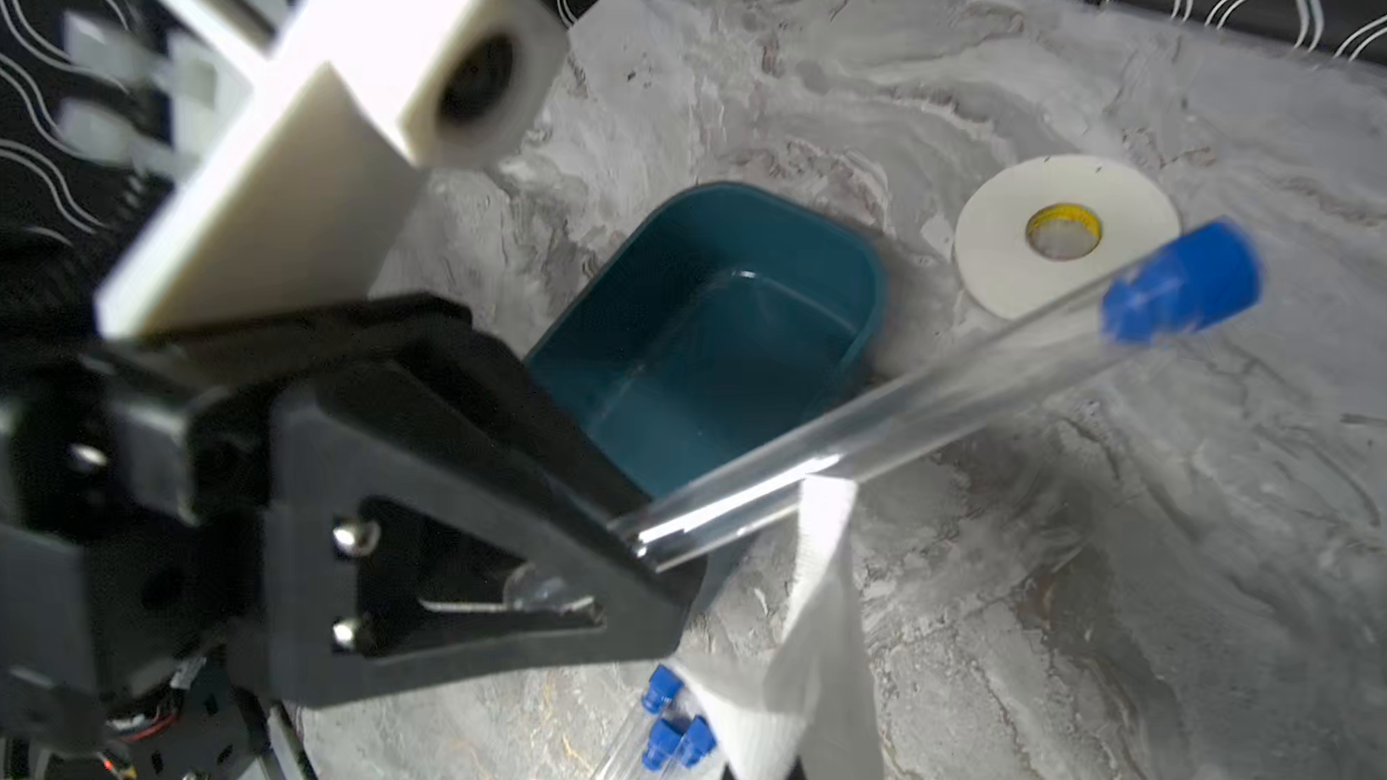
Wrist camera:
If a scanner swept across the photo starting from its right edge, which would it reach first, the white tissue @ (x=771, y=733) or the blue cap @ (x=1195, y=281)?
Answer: the blue cap
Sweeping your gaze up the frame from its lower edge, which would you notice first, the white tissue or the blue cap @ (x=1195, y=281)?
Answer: the white tissue
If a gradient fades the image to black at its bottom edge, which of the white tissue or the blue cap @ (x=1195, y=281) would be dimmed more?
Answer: the white tissue
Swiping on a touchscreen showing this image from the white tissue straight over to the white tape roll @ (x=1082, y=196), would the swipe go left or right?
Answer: right
